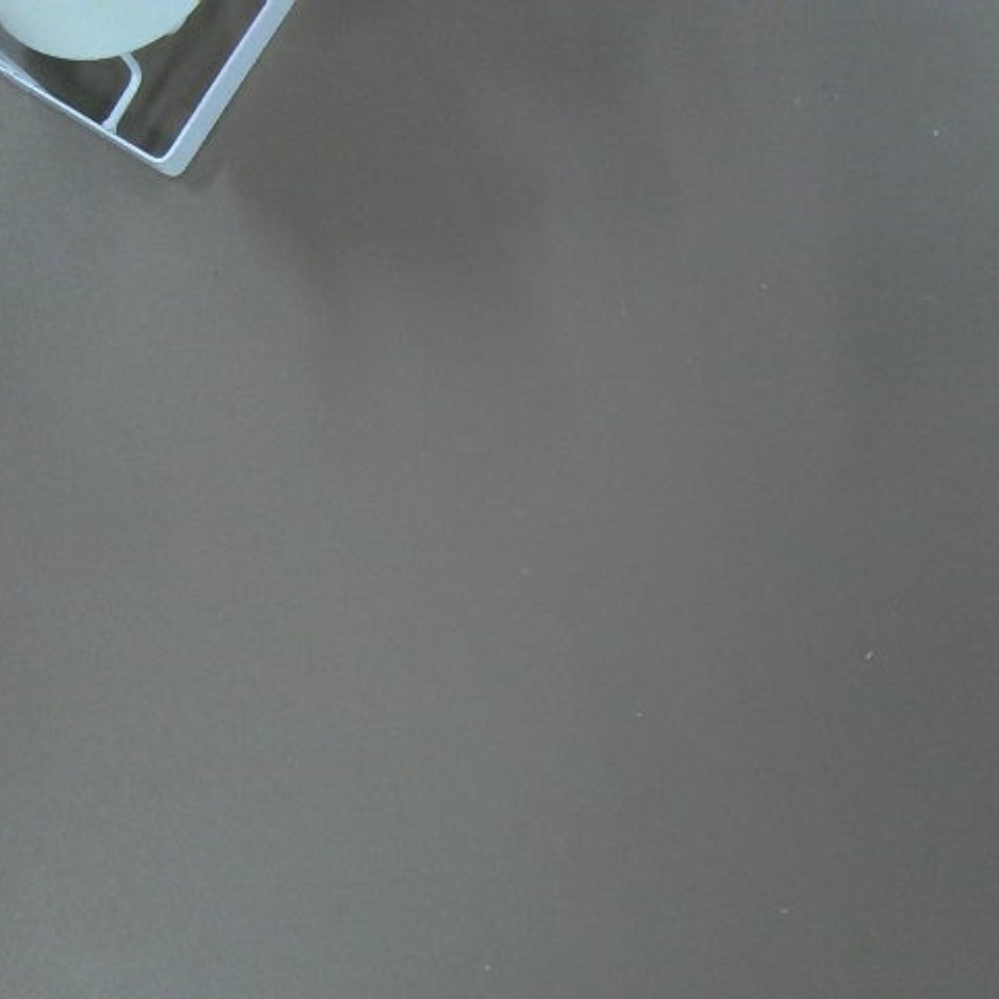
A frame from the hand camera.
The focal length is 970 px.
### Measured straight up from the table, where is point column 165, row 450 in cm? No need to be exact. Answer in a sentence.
Its height is 0 centimeters.

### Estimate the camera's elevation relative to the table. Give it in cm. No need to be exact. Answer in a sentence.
The camera is at 37 centimeters.

